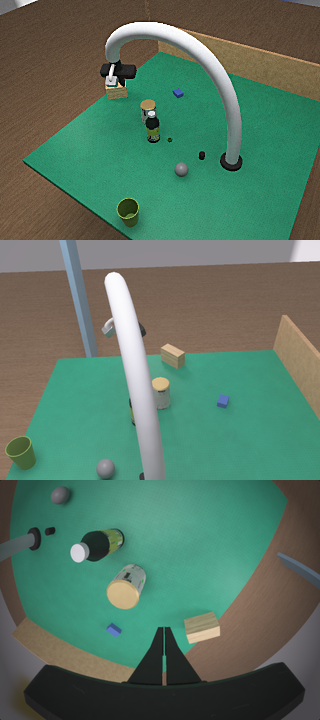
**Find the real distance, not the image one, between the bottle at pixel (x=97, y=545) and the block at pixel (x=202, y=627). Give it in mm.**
351 millimeters.

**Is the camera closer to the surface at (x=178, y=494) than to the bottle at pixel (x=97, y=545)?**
No.

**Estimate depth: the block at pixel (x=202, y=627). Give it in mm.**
364 millimeters.

